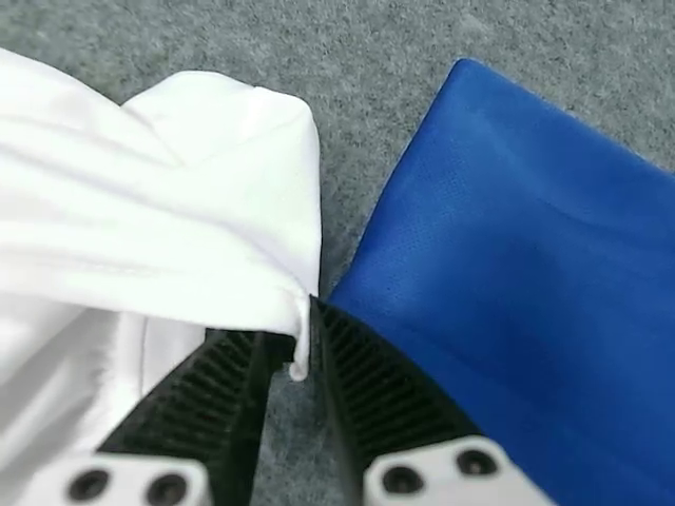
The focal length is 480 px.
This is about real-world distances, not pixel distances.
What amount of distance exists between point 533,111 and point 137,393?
6.46 inches

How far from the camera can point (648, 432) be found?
0.149 meters

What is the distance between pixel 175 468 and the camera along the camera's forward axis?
74mm

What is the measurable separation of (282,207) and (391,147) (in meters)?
0.063

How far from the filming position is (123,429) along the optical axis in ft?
0.280

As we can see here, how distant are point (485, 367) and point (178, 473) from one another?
10.3 centimetres

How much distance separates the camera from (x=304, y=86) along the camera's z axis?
18.5cm

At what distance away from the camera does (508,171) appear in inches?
6.63

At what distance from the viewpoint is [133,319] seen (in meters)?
0.134

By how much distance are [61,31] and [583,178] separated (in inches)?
7.46

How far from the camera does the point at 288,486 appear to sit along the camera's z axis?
154mm

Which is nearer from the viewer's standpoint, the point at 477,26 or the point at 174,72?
the point at 174,72

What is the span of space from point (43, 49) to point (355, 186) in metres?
0.117

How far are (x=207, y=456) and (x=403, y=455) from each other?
0.106 feet

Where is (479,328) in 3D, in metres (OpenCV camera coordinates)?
(0.046, 0.025, 0.149)

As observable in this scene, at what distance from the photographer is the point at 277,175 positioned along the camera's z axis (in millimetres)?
149

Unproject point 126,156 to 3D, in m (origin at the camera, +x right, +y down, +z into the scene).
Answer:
(-0.060, -0.026, 0.140)

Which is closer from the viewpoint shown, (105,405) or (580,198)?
(105,405)

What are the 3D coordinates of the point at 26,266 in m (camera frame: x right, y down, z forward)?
(-0.078, 0.005, 0.123)

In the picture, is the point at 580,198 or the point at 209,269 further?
the point at 580,198

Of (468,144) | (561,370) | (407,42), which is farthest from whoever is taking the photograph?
(407,42)

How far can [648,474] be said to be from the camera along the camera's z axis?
14.7 centimetres

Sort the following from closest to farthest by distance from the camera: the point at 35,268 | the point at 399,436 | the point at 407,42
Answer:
the point at 399,436, the point at 35,268, the point at 407,42
